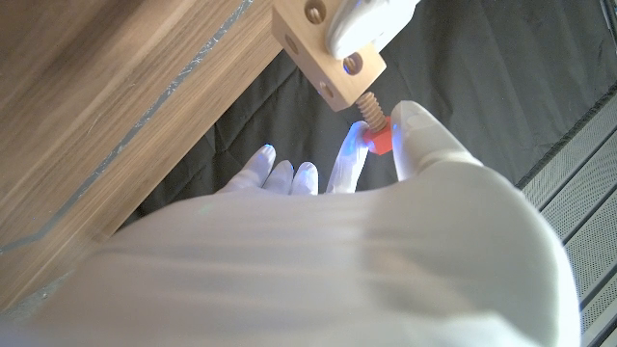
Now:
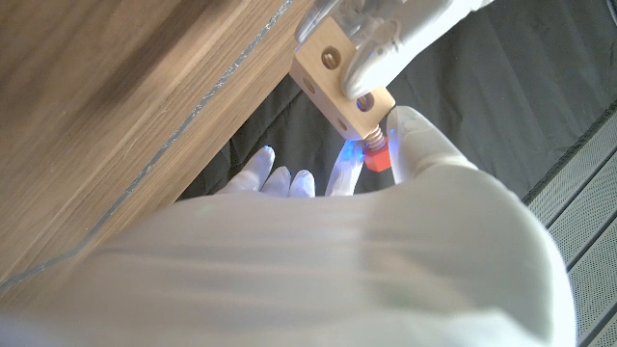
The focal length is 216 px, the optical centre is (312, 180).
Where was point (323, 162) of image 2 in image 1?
[312, 150]
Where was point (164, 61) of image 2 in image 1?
[125, 25]
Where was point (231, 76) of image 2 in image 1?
[211, 53]
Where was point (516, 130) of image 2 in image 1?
[504, 125]
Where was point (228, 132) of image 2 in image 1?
[211, 116]
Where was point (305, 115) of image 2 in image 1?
[294, 101]
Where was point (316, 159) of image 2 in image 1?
[304, 147]
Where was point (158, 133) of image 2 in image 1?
[127, 110]
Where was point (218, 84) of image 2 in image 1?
[195, 60]
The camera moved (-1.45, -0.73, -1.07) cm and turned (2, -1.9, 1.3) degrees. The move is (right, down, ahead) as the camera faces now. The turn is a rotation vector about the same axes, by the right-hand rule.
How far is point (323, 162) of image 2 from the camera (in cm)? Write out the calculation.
In image 1: (312, 150)
Lens distortion: small
Corrected for the turn = (312, 150) rotated by (-2, 1.9, -1.3) degrees = (319, 158)
Parallax in x = 319 - 323 = -4 px, too small to triangulate
Depth by eye: about 59.1 cm
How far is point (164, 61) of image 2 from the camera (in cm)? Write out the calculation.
In image 1: (125, 25)
Lens distortion: small, but non-square pixels can throw off triangulation
Depth by eye: about 19.4 cm
